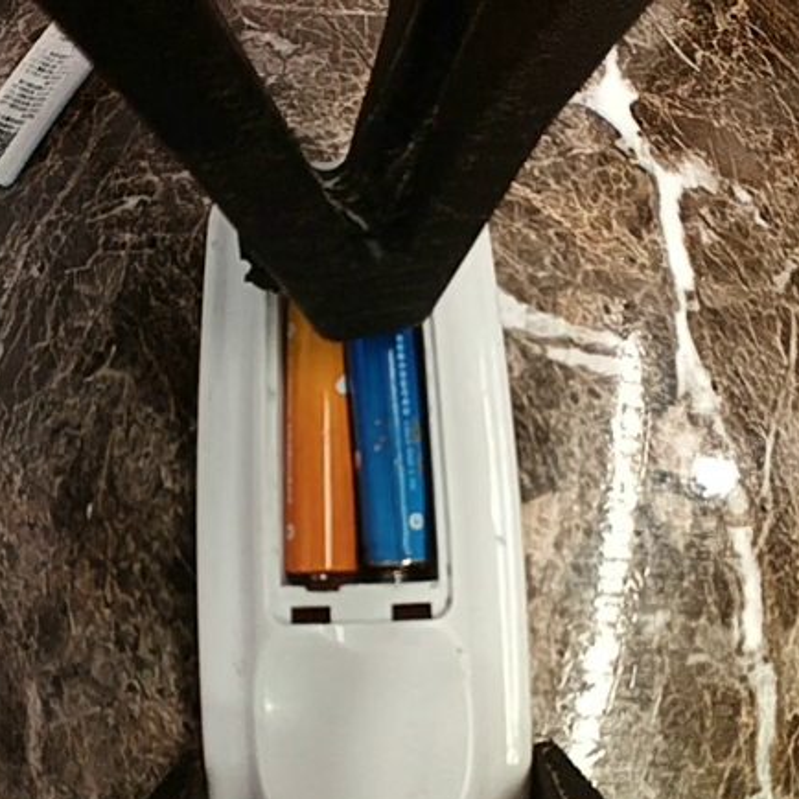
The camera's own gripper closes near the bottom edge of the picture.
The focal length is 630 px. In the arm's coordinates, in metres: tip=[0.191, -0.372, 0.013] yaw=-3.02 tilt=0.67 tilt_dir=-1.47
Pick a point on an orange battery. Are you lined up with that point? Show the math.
Orange battery: at (319, 437)
Where the gripper would land if lowered vertically: (373, 778)
Offset right in the image ≈ -0.007 m
Offset up in the image ≈ 0.052 m
Image right, in the arm's axes = (cos(yaw), sin(yaw)) = (cos(-3.02), sin(-3.02)) = (-0.993, -0.121)
Image up, in the arm's axes = (-sin(yaw), cos(yaw)) = (0.121, -0.993)
Move = offset right × image right + offset up × image up = -0.007 × (-0.993, -0.121) + 0.052 × (0.121, -0.993) = (0.013, -0.051) m
Goal = tip + move = (0.191, -0.372) + (0.013, -0.051) = (0.204, -0.423) m
Length of the move = √(0.013² + (-0.051)²) = 0.053 m
Lined up (within 0.02 m)? 0.053 ≥ 0.02, so no
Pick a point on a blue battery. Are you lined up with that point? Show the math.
Blue battery: at (387, 400)
Where the gripper would land if lowered vertically: (373, 778)
Offset right in the image ≈ 0.003 m
Offset up in the image ≈ 0.057 m
Image right, in the arm's axes = (cos(yaw), sin(yaw)) = (cos(-3.02), sin(-3.02)) = (-0.993, -0.121)
Image up, in the arm's axes = (-sin(yaw), cos(yaw)) = (0.121, -0.993)
Move = offset right × image right + offset up × image up = 0.003 × (-0.993, -0.121) + 0.057 × (0.121, -0.993) = (0.004, -0.057) m
Goal = tip + move = (0.191, -0.372) + (0.004, -0.057) = (0.195, -0.429) m
Length of the move = √(0.004² + (-0.057)²) = 0.057 m
Lined up (within 0.02 m)? 0.057 ≥ 0.02, so no
